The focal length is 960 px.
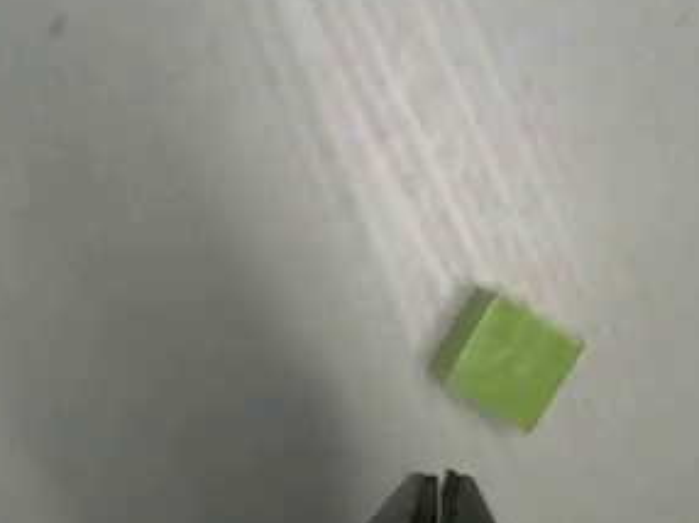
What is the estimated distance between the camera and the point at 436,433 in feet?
0.77

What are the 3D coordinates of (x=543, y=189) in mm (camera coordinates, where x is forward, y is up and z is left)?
(234, 17, -48)

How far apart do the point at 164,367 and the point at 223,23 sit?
0.263 ft

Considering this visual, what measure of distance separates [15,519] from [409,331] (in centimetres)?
10.4

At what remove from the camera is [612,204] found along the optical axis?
9.25 inches

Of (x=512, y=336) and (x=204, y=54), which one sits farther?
(x=204, y=54)

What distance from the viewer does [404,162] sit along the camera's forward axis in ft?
0.77

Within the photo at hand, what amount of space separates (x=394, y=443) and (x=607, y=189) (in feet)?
0.27

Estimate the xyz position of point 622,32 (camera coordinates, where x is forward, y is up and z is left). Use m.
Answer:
(0.234, 0.055, -0.066)

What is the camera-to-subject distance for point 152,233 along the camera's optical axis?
23.2 centimetres

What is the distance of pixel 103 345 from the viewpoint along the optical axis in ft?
0.76

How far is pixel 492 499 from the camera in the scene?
237 mm

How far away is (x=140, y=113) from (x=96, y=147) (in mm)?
13

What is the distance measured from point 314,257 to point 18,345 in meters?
0.07

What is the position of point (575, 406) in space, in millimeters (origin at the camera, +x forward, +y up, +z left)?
(236, -37, -57)

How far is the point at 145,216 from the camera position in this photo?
0.23 metres

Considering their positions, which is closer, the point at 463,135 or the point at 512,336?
the point at 512,336

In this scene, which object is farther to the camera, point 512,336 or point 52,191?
point 52,191

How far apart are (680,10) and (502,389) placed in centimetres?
10.3

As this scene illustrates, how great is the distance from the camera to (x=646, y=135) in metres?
0.23

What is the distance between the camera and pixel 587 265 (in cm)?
23.5
